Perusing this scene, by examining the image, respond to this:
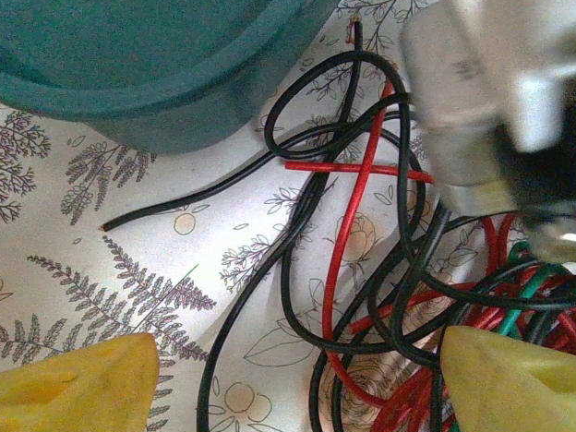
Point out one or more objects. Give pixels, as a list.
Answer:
- long red strand [346, 225]
- black cable [197, 197]

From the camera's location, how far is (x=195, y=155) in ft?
0.46

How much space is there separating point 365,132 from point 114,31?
0.11 m

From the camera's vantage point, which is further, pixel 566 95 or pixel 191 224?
pixel 191 224

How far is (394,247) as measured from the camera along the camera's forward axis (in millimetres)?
136

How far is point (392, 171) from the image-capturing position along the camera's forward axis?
0.461 feet

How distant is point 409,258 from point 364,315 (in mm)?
36

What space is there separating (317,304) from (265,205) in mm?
42

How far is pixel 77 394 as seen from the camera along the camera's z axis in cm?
6.4

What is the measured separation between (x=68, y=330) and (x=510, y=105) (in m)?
0.15

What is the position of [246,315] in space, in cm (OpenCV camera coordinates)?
(-1.5, 3.7, 13.3)

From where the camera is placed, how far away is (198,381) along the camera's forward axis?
129mm

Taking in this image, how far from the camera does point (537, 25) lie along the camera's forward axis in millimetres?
45

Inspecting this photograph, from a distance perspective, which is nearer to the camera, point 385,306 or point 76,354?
point 76,354

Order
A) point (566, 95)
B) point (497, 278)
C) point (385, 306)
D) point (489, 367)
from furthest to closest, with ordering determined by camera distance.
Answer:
point (385, 306) > point (497, 278) > point (489, 367) > point (566, 95)

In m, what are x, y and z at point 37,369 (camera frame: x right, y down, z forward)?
(-0.051, 0.032, 0.074)

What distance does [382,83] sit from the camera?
14.8 cm

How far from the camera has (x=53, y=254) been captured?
13.4 cm
